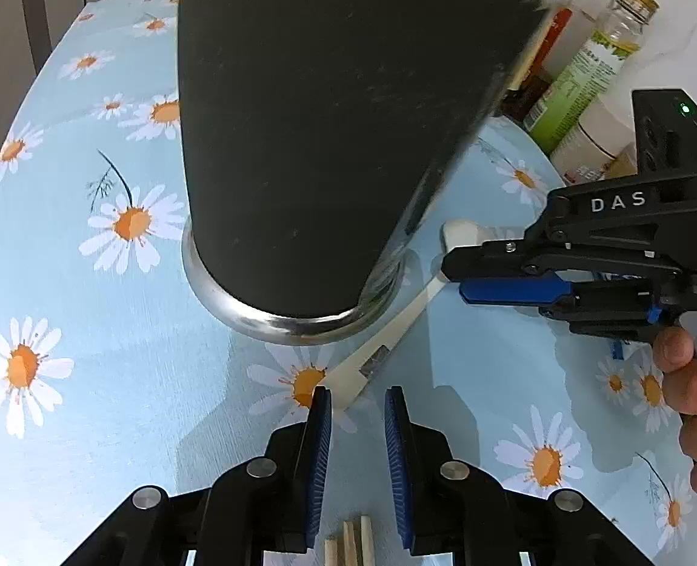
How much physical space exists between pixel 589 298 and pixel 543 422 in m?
0.073

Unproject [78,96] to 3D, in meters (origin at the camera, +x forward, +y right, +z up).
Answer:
(0.229, -0.231, 0.163)

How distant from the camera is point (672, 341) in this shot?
0.117m

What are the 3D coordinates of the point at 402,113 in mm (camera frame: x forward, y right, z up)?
(78, 12, 38)

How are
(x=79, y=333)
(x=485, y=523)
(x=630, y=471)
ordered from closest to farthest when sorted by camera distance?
(x=485, y=523) < (x=79, y=333) < (x=630, y=471)

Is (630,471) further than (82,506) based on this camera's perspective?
Yes

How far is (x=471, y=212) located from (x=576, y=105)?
0.172 m

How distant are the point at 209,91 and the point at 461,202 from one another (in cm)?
20.4

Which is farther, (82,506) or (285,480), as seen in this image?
(82,506)

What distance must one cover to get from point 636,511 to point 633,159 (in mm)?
265

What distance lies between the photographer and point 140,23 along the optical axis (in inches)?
12.28

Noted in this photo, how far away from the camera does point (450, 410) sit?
17.2 centimetres

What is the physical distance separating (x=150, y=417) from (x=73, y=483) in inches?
2.02

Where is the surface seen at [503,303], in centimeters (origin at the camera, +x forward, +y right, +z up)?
(18.7, 8.3, -1.0)

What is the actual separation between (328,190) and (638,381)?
0.268m

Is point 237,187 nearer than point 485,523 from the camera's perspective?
No

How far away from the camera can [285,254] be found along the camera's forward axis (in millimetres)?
127

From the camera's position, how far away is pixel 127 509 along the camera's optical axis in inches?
2.33

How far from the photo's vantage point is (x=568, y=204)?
12.0cm

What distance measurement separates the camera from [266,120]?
81 millimetres

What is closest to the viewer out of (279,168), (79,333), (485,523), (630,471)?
(485,523)

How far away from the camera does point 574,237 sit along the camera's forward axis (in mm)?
122

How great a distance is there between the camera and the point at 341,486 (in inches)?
5.62
